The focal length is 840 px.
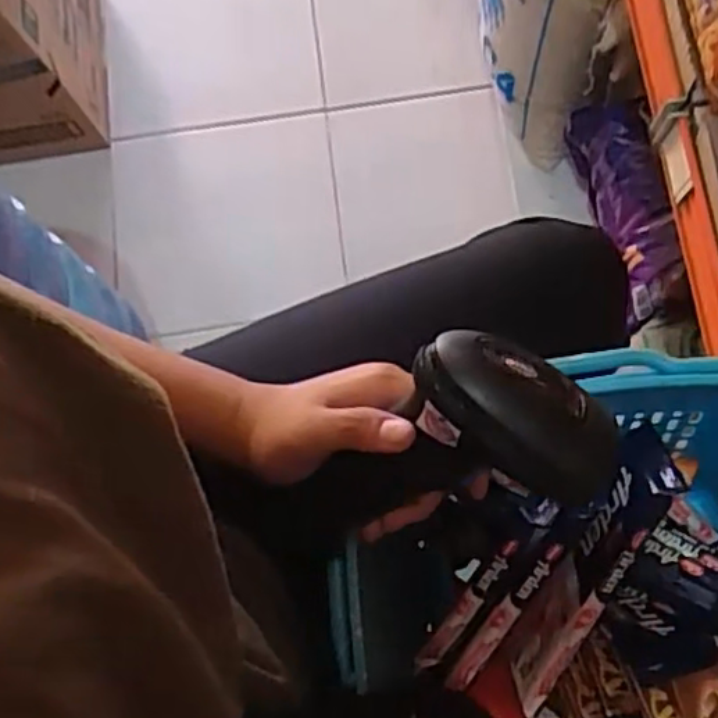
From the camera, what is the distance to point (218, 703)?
0.30m

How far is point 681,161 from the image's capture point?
619 millimetres

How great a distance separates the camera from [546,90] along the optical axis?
97.0 centimetres

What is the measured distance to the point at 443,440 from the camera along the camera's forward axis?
1.179 ft

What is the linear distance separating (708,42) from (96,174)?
981 millimetres

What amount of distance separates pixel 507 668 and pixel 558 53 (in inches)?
26.58

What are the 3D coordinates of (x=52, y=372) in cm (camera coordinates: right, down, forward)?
(-8.6, 0.7, 27.4)

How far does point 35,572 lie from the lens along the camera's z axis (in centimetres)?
23.2

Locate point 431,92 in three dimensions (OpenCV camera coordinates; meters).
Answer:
(0.119, -0.376, 1.267)

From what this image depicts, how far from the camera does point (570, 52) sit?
2.968ft

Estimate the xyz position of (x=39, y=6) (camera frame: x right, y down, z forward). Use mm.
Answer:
(-373, -426, 1211)

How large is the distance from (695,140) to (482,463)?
1.244ft

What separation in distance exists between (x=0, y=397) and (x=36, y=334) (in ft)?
0.10

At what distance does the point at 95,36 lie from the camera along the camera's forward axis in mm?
1334

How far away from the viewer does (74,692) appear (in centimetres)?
22.5

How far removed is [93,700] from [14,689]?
25 millimetres

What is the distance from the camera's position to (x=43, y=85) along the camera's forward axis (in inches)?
47.42

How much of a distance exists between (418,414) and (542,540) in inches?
5.07
